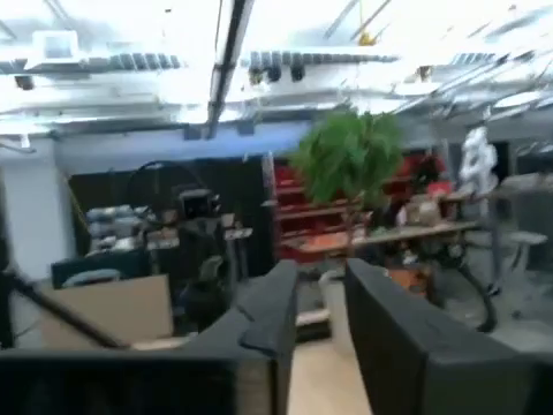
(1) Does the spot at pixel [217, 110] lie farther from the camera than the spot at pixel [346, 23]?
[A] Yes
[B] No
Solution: A
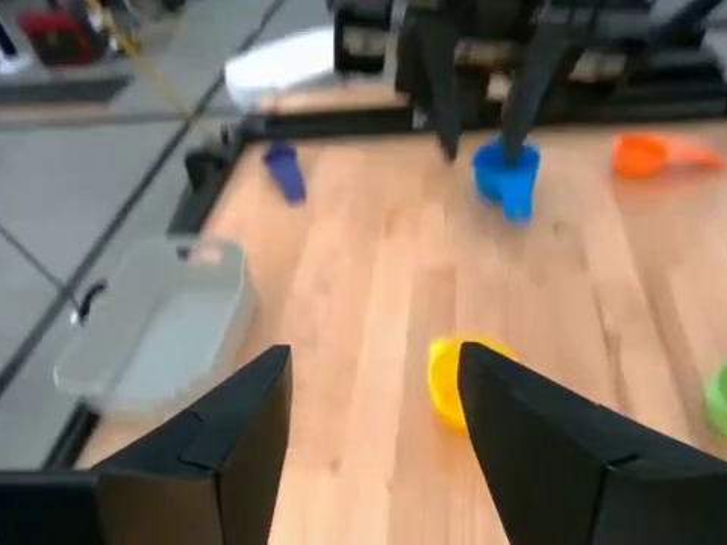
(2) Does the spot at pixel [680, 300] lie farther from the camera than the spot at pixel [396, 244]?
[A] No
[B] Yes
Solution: A
